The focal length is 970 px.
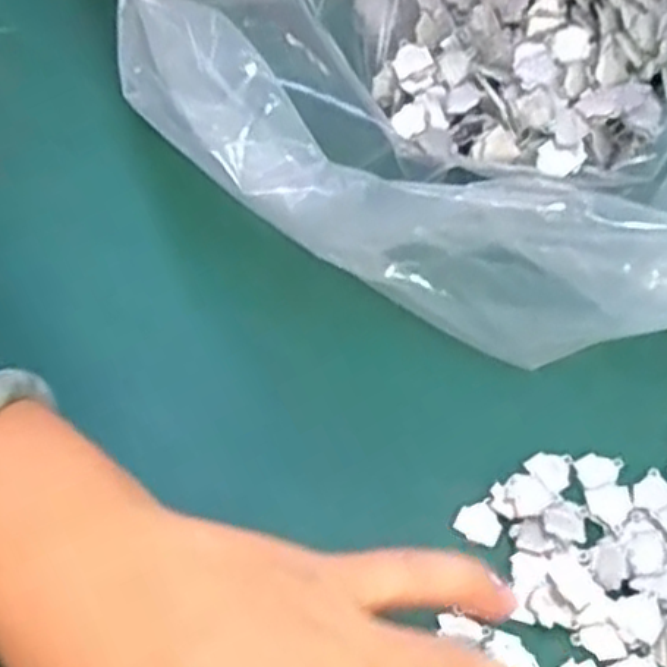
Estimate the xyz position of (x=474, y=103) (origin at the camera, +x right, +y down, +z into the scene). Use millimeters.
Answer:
(51, -83, 361)

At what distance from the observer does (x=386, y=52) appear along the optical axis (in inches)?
14.89

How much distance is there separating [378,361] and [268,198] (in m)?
0.086

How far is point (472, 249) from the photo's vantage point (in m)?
0.302

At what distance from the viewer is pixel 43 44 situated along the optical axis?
1.310 feet

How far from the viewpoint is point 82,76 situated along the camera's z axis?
389 millimetres

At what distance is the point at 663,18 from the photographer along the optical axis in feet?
1.197

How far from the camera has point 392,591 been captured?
0.257m

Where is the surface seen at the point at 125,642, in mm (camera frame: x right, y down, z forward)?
(-49, 73, 222)

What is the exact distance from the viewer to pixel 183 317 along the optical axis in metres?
0.352

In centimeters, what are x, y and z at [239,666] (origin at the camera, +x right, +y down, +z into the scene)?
(-2.3, 8.0, 22.7)

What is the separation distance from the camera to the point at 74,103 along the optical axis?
382 millimetres

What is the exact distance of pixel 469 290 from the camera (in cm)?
31.5
